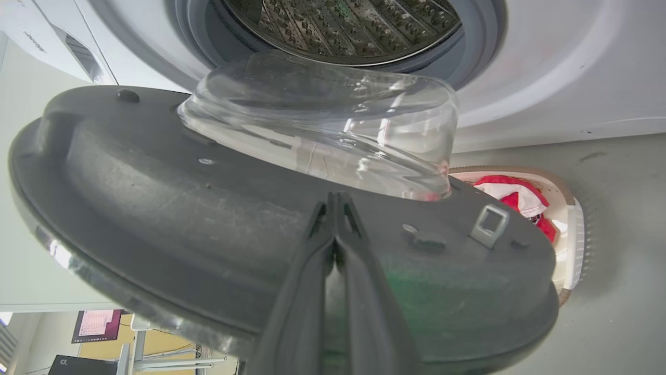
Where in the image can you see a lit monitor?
[97,325]

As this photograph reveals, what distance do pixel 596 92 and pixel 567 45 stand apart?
93 mm

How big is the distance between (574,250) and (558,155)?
0.768 ft

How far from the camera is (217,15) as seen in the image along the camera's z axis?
0.29 metres

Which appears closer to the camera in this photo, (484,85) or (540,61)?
(540,61)

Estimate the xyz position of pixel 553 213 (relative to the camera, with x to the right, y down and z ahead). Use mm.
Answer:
(429, 56, 477)

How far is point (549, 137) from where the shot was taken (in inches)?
16.88

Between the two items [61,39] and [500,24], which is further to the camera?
[61,39]

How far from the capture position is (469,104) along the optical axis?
373mm

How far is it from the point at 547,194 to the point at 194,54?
1.992 ft

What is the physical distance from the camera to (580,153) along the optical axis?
46.6 cm

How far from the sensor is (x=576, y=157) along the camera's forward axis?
471 mm

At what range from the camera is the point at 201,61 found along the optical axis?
33.4 cm

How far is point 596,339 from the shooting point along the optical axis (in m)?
0.41

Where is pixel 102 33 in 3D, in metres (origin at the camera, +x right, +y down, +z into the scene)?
(-0.260, -0.173, 0.281)

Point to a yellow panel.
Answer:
(162, 339)

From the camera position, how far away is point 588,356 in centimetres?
41.7

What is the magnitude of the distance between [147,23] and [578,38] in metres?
0.42

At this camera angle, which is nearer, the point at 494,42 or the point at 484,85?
the point at 494,42
